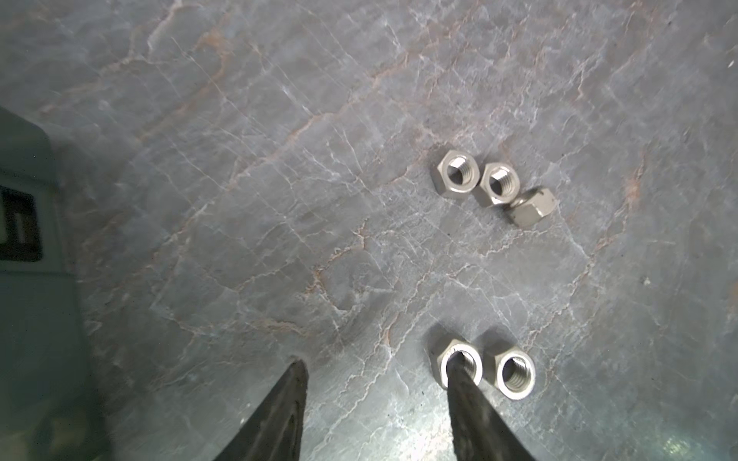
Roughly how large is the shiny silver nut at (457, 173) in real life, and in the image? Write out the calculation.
Real size ≈ 2.7 cm
Opposite edges: (439, 193), (472, 157)
Apparent size = √((472 - 439)² + (193 - 157)²) = 49 px
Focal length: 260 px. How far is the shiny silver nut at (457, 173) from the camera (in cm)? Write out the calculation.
Distance = focal length × real size / apparent size = 260 × 2.7 / 49 = 14.3 cm
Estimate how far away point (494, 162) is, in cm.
15.1
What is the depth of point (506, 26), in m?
0.178
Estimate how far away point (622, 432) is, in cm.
15.1
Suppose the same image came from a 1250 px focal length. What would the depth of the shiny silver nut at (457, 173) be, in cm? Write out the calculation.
Distance = focal length × real size / apparent size = 1250 × 2.7 / 49 = 68.9 cm
